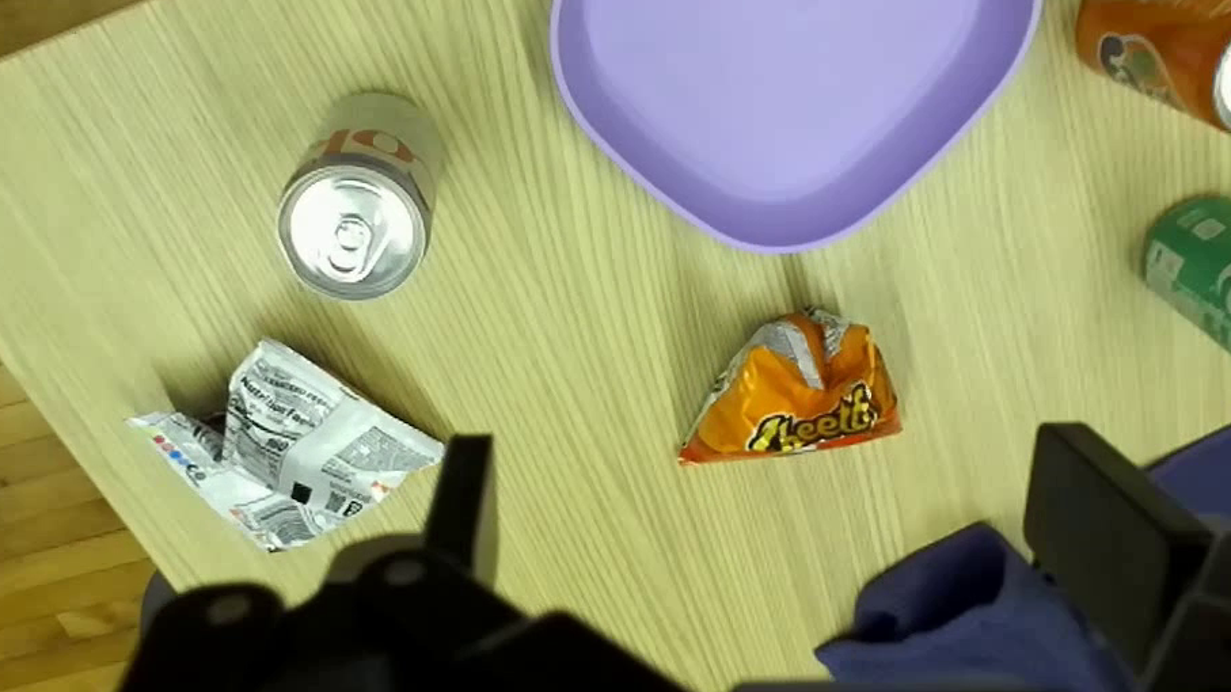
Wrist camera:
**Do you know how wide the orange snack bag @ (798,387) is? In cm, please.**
Best guess: 8.3 cm.

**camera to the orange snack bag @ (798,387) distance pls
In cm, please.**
45.2 cm or so.

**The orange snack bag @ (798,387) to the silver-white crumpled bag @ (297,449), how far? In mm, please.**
About 248 mm.

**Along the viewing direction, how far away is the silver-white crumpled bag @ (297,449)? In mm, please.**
Roughly 500 mm from the viewpoint.

